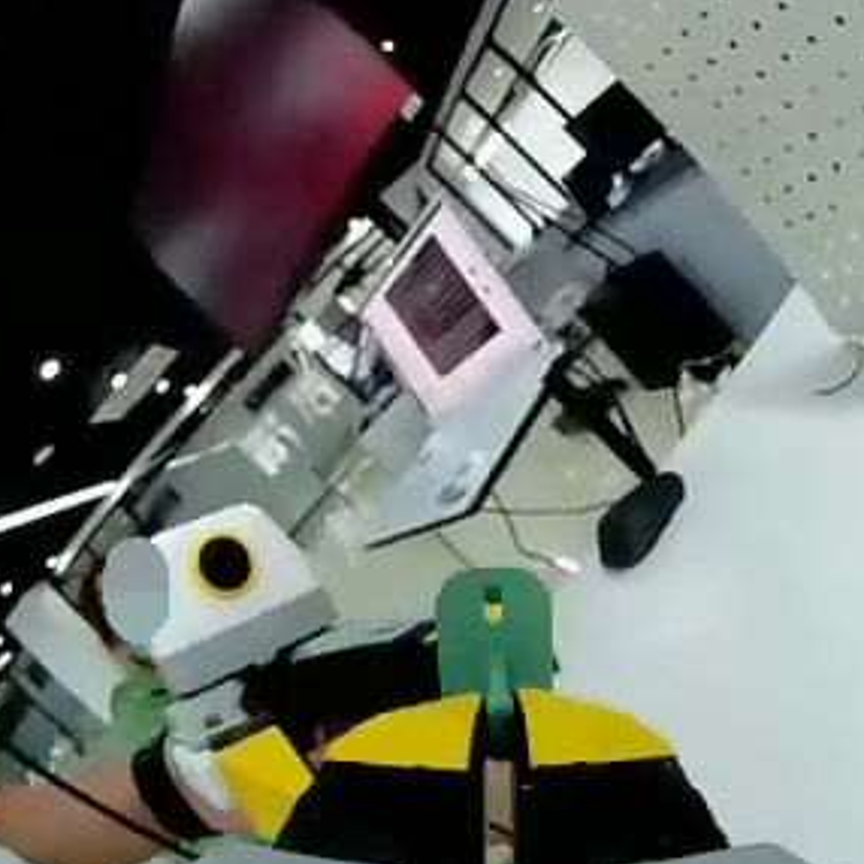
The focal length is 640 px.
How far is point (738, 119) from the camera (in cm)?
38.9
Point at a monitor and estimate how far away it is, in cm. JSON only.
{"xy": [451, 327], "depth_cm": 88.5}
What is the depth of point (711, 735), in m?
0.307
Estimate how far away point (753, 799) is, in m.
0.250
